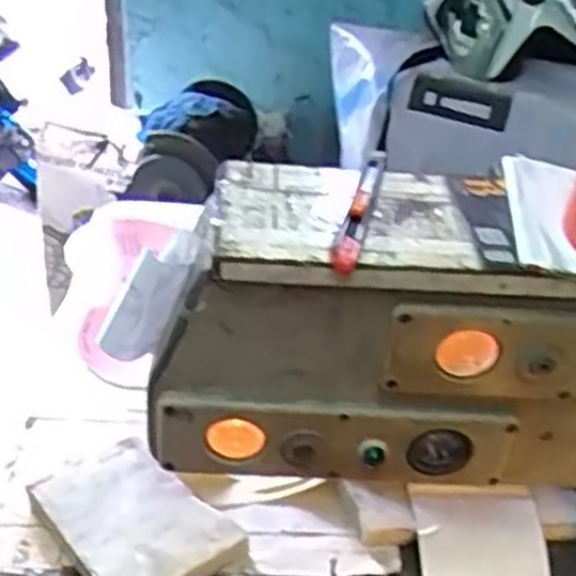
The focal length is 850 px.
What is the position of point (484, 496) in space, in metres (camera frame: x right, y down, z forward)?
(0.164, 0.173, 0.697)

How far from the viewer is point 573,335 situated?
19.83 inches

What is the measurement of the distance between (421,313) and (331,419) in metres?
0.100

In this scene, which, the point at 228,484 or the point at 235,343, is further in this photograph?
the point at 228,484

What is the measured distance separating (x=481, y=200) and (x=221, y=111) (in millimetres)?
930

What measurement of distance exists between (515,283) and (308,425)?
0.162 meters

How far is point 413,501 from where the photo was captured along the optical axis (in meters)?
0.684

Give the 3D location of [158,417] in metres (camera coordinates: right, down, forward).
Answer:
(-0.083, 0.083, 0.548)

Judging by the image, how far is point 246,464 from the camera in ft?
1.887

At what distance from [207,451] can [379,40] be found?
2.762ft

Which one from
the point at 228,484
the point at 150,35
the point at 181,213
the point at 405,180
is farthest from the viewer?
the point at 150,35

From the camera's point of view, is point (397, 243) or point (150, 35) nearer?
point (397, 243)

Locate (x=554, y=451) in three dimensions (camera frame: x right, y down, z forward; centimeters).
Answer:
(18.4, 11.3, 57.7)

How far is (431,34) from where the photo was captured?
4.041 ft

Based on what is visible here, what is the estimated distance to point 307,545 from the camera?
2.204ft

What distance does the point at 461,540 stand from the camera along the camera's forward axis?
67.1 centimetres

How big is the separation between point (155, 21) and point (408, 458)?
148.7 centimetres

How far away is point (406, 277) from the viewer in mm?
480

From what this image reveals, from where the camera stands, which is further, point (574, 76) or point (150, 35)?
point (150, 35)

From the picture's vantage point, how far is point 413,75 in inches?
46.37

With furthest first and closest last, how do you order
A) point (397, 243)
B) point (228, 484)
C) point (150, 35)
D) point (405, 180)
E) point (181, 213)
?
point (150, 35) > point (181, 213) > point (228, 484) > point (405, 180) > point (397, 243)

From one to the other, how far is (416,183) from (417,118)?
662 millimetres

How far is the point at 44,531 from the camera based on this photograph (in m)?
0.653
